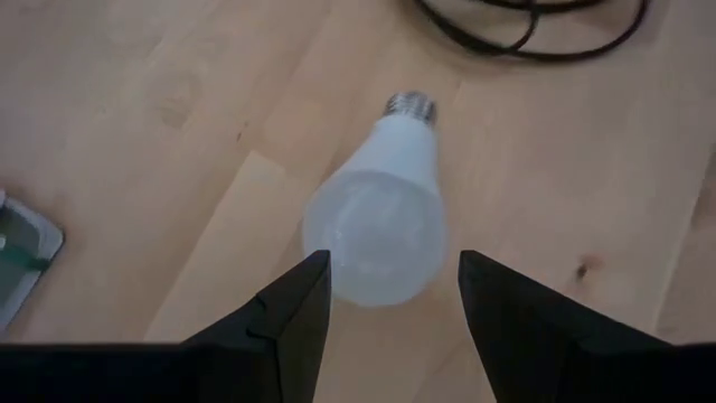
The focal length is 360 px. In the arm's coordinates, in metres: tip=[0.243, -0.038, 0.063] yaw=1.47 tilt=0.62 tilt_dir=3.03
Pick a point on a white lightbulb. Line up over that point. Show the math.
White lightbulb: at (380, 213)
Going straight down, the gripper lands at: (390, 272)
Gap right in the image ≈ -0.003 m
Gap up in the image ≈ 0.020 m
Image right, in the arm's axes = (cos(yaw), sin(yaw)) = (cos(1.47), sin(1.47)) = (0.101, 0.995)
Image up, in the arm's axes = (-sin(yaw), cos(yaw)) = (-0.995, 0.101)
Move = gap right · image right + gap up · image up = -0.003 · (0.101, 0.995) + 0.020 · (-0.995, 0.101) = (-0.020, -0.001) m
Goal = tip + move = (0.243, -0.038) + (-0.020, -0.001) = (0.223, -0.039) m
Length of the move = √((-0.020)² + (-0.001)²) = 0.02002 m
Already lined up (within 0.02 m)? 0.02002 ≥ 0.02, so no
